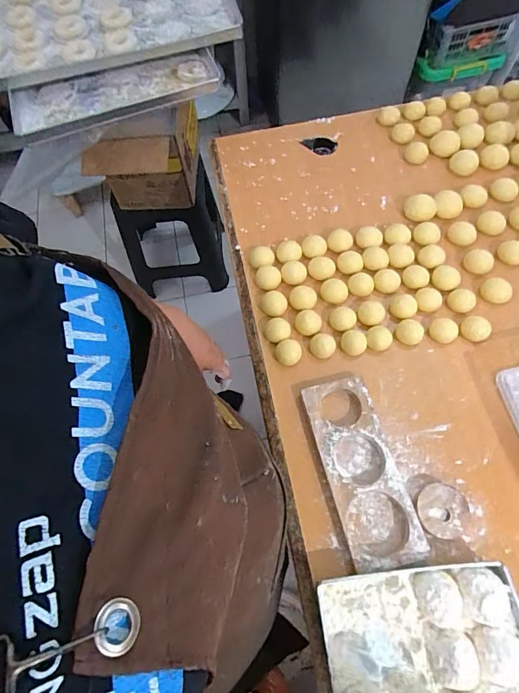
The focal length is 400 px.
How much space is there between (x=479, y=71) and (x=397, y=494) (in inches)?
72.60

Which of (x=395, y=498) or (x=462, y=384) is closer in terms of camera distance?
(x=395, y=498)

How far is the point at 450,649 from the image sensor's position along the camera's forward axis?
0.471 meters

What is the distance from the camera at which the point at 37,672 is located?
15.8 cm

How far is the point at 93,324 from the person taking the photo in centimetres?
22.9

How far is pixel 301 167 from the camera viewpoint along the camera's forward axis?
0.813 meters

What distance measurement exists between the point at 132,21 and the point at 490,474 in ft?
3.406

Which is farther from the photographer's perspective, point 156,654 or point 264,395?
point 264,395

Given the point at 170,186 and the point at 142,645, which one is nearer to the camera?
the point at 142,645

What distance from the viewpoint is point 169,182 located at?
1030 mm

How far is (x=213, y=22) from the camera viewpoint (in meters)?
0.759

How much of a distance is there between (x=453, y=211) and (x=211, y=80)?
1.702ft

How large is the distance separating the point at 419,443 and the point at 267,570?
0.317 meters

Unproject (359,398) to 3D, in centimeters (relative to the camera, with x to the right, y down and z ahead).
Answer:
(14.6, 7.6, 60.7)

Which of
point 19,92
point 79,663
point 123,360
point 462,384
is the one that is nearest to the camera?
point 79,663

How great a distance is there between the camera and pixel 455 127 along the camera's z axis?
83.6cm

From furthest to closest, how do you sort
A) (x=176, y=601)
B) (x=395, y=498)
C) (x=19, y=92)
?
(x=19, y=92), (x=395, y=498), (x=176, y=601)

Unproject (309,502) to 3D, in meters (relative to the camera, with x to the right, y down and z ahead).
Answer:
(0.068, 0.214, 0.570)

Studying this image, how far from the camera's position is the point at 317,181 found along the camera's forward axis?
2.614 feet

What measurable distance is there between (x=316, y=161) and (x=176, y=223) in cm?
83.1

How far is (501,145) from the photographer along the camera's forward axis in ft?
2.667

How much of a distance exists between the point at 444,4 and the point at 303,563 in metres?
1.865

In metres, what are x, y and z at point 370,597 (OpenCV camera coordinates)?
(0.134, 0.303, 0.511)
